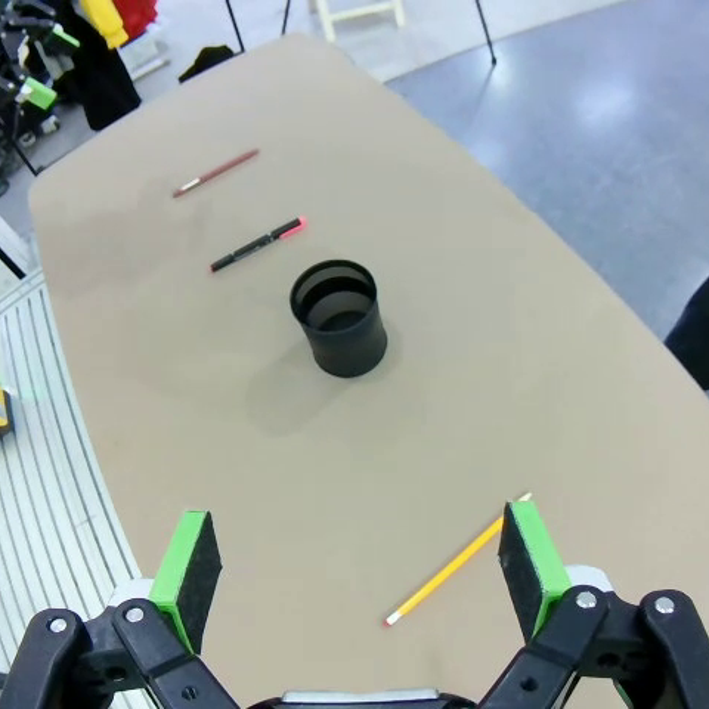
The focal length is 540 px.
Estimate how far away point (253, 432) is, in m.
0.555
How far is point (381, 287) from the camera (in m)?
0.607
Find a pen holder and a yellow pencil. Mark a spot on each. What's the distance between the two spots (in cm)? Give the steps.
Pen holder: at (336, 309), depth ≈ 56.6 cm
Yellow pencil: at (466, 553), depth ≈ 46.3 cm
Gap across the image ≈ 26.1 cm
Depth gap = 56.6 - 46.3 = 10.3 cm
Distance = √(gap across the image² + depth gap²) = √(26.1² + 10.3²) = 28.1 cm
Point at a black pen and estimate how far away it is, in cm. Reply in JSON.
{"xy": [296, 225], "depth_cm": 66.0}
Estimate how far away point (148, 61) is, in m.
2.625
